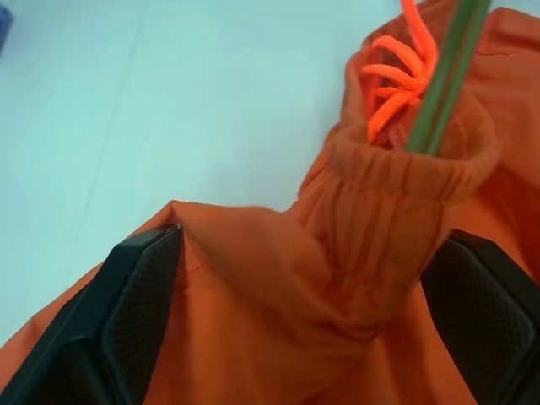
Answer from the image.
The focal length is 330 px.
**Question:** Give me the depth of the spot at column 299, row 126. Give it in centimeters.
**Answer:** approx. 22.5 cm

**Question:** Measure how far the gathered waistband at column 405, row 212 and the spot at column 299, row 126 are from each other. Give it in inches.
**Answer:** approx. 6.6 in

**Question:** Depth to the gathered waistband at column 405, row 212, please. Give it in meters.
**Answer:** approx. 0.066 m

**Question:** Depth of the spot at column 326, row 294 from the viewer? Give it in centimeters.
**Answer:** approx. 7.3 cm

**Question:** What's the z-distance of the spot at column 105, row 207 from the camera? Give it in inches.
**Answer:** approx. 9.7 in

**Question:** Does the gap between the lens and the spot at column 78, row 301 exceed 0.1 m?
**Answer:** no

